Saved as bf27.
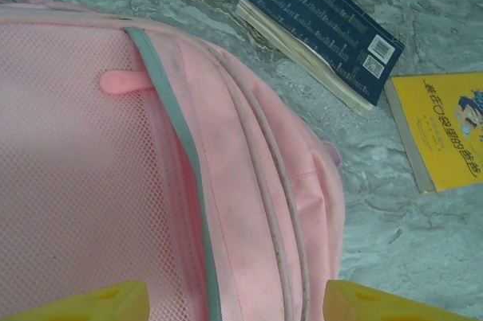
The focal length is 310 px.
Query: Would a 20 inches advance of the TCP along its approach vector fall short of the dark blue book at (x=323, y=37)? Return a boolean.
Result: false
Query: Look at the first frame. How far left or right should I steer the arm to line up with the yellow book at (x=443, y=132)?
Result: 9.7 inches to the right
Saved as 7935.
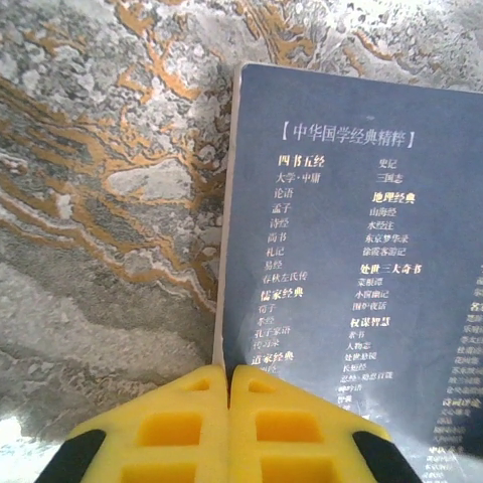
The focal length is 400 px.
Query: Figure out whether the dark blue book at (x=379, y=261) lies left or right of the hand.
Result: right
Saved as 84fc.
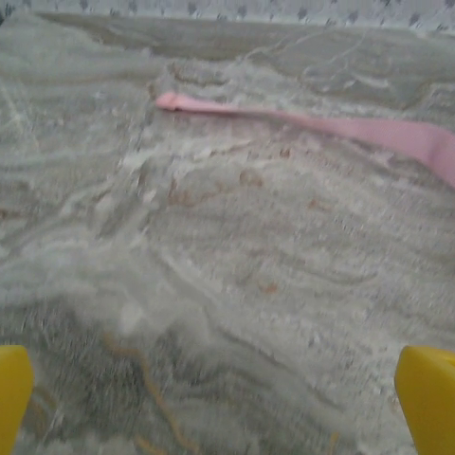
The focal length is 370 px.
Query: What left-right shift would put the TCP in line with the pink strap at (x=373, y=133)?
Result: 4.3 inches to the right
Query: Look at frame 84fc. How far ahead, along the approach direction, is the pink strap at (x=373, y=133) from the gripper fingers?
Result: 7.3 inches
